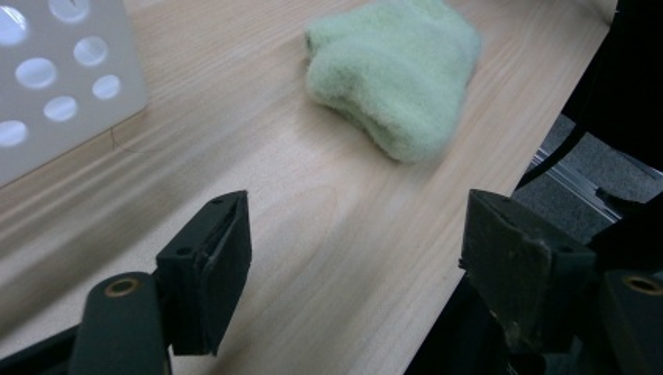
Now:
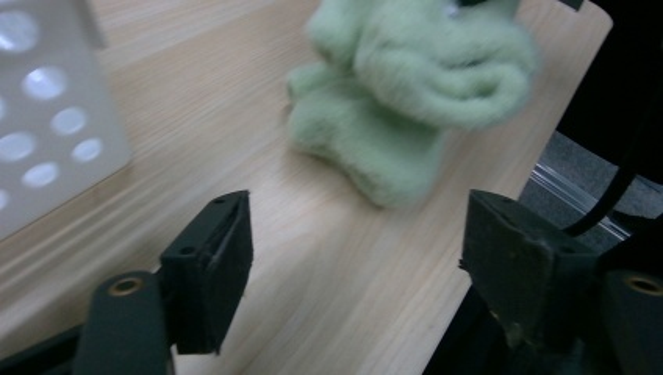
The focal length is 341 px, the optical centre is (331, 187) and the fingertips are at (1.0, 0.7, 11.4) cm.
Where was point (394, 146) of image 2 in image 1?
[415, 97]
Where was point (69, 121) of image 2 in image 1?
[90, 52]
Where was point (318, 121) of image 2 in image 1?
[339, 69]
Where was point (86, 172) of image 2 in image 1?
[105, 112]
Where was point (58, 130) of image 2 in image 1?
[79, 61]
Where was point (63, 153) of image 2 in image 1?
[82, 88]
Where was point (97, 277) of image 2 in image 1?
[117, 217]
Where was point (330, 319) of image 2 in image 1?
[347, 266]
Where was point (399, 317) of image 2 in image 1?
[414, 268]
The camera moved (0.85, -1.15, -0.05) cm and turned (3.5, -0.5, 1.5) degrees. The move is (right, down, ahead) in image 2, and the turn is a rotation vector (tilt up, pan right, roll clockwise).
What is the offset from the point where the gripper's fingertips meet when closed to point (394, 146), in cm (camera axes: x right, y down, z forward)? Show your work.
Match in image 1: (415, 97)
Lens distortion: small
Corrected for the turn = (415, 97) rotated by (-3.5, 0.5, -1.5) degrees = (415, 117)
Shift in y = 117 - 146 = -29 px
Pixels from centre = 117 - 187 = -70 px
Depth = (focal length × move down - pixels from centre × move ahead) / shift = (341 × (-1.15) - (-70) × (-0.05)) / (-29) = (-392.15 - 3.5) / (-29) = -395.65 / (-29) = 13.6 cm
Right of the camera = (x - centre x) × depth / focal length = (394 - 331) × 13.6 / 341 = 2.5 cm
Down from the camera = (y - centre y) × depth / focal length = (146 - 187) × 13.6 / 341 = -1.6 cm
From the fingertips = (right, down, depth) - fingertips = (2.5, -1.6, 13.6) - (1.0, 0.7, 11.4) = (1.5, -2.3, 2.2) cm
Between the fingers? no
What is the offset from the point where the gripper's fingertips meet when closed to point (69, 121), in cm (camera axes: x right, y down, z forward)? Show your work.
Match in image 1: (90, 52)
Lens distortion: small
Corrected for the turn = (90, 52) rotated by (-3.5, 0.5, -1.5) degrees = (96, 82)
Shift in y = 82 - 121 = -39 px
Pixels from centre = 82 - 187 = -105 px
Depth = (focal length × move down - pixels from centre × move ahead) / shift = (341 × (-1.15) - (-105) × (-0.05)) / (-39) = (-392.15 - 5.25) / (-39) = -397.4 / (-39) = 10.2 cm
Right of the camera = (x - centre x) × depth / focal length = (69 - 331) × 10.2 / 341 = -7.8 cm
Down from the camera = (y - centre y) × depth / focal length = (121 - 187) × 10.2 / 341 = -2.0 cm
From the fingertips = (right, down, depth) - fingertips = (-7.8, -2.0, 10.2) - (1.0, 0.7, 11.4) = (-8.8, -2.7, -1.2) cm
Between the fingers? no
